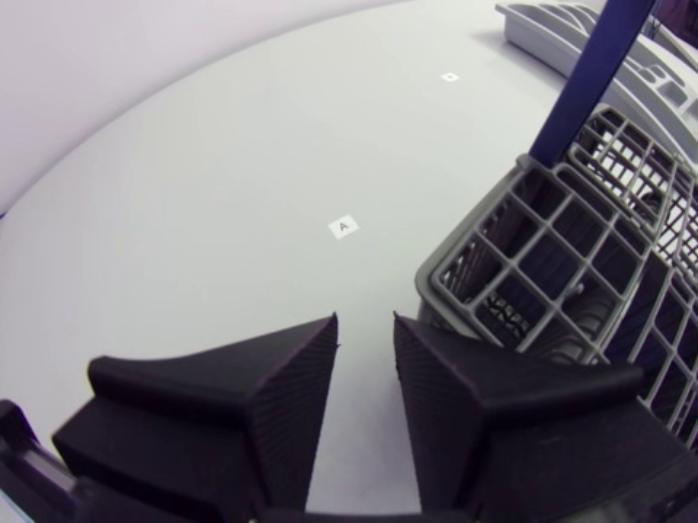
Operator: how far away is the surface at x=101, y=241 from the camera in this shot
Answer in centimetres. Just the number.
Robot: 26
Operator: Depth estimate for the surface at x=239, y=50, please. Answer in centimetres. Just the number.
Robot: 42
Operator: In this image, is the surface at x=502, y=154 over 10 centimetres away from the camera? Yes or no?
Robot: yes
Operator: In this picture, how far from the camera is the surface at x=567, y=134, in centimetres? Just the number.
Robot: 9
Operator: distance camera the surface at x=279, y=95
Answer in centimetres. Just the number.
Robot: 33
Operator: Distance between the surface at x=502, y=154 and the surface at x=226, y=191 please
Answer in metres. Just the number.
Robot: 0.25
